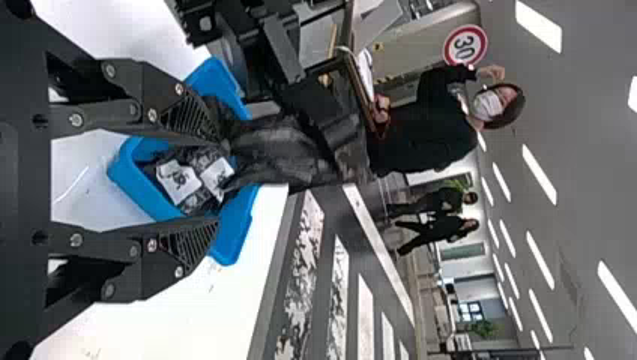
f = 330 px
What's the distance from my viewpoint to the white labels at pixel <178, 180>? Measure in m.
0.48 metres
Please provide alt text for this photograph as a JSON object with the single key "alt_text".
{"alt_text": "Sideways view from a robotic gripper over a blue bin on a white surface, with people in dark clothing in an indoor space behind it."}
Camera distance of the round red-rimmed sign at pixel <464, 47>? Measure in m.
3.49 metres
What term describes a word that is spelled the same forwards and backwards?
A palindrome.
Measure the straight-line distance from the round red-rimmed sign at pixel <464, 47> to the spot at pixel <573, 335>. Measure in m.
5.23 metres
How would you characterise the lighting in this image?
The scene is lit by rows of bright ceiling lights, and the white surface appears overexposed.
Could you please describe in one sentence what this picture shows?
The picture, which is turned on its side, shows a black gripper reaching towards a blue container holding dark packages with white labels, while a masked person stands nearby and other people are visible further back in a large indoor space.
